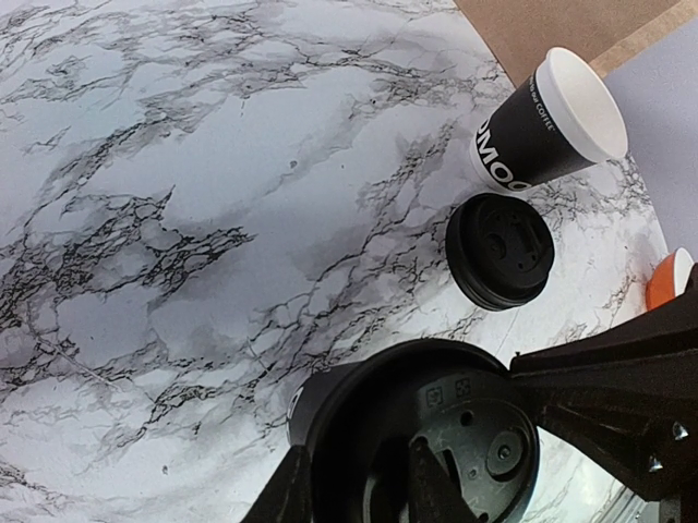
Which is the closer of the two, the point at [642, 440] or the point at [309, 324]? the point at [642, 440]
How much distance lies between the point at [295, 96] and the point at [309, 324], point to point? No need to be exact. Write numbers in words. sixteen centimetres
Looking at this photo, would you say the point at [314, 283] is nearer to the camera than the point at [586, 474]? yes
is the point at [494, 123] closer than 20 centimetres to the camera no
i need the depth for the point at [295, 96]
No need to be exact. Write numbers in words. twenty-four centimetres
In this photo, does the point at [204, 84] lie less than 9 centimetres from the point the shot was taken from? no
